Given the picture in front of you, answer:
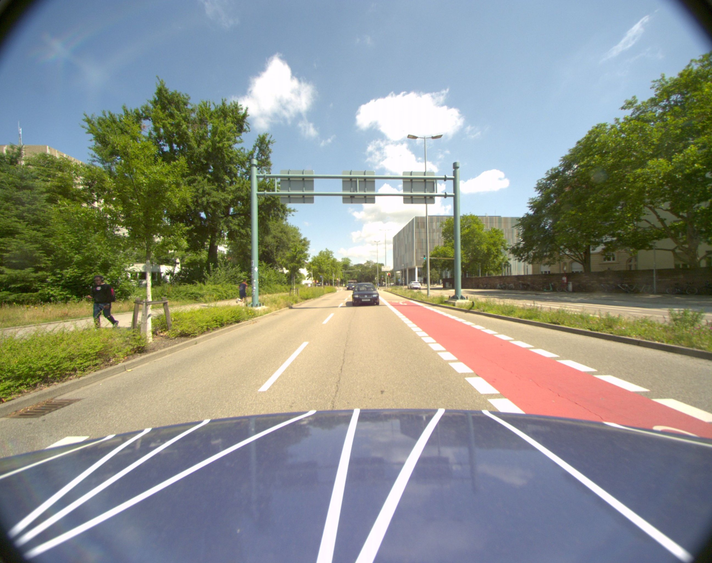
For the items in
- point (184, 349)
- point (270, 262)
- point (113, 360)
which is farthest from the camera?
point (270, 262)

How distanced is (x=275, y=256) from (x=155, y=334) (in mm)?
28950

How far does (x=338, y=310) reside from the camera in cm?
1457

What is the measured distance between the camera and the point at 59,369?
4.03 metres

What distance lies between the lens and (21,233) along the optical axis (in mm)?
11602

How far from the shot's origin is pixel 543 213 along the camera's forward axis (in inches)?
1122

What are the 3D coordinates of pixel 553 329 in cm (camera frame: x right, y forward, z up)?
(559, 712, -128)

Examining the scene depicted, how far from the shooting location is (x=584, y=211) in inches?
931

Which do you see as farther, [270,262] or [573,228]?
[270,262]

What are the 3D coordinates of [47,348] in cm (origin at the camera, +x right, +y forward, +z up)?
(-521, 421, -108)

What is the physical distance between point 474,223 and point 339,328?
168 ft

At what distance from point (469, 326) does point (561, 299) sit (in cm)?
2027

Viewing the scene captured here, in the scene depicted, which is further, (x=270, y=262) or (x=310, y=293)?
(x=270, y=262)

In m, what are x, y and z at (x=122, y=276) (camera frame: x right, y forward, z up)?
(-13.20, 14.03, 0.42)

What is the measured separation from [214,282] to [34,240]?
30.9 ft

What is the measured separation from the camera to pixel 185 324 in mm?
7446

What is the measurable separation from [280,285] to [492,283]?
34.8m

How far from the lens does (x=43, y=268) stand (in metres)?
12.0

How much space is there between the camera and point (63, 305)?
39.5ft

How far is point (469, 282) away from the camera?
49703 mm

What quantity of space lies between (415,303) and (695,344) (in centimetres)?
1261

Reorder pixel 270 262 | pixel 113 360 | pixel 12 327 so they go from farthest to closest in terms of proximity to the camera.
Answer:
pixel 270 262 → pixel 12 327 → pixel 113 360

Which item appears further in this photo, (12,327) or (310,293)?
(310,293)
